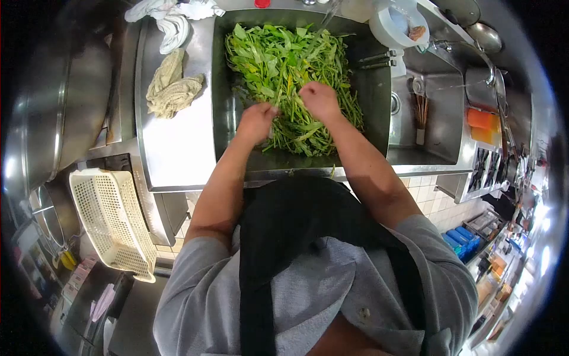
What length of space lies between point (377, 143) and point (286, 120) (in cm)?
32.5

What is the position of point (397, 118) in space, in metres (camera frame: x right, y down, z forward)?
(0.588, -0.312, 0.786)

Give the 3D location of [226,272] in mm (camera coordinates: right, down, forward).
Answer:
(-69, 111, 190)

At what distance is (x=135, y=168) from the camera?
44.7 cm

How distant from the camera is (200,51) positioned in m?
0.345

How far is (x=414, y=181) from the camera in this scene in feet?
5.099

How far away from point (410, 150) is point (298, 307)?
3.336 ft

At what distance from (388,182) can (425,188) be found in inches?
74.69

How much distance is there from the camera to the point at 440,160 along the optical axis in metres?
0.795

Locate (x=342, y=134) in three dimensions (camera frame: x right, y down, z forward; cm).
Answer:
(12.5, -9.4, 37.0)

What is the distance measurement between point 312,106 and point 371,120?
300mm

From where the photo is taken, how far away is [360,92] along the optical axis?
617 mm

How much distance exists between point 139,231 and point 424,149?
4.452ft

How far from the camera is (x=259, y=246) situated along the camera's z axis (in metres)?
0.222

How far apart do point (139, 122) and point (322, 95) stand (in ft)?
1.616

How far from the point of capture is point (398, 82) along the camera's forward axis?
0.713 m

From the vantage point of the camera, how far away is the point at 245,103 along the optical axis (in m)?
0.695

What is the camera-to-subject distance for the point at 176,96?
340 mm
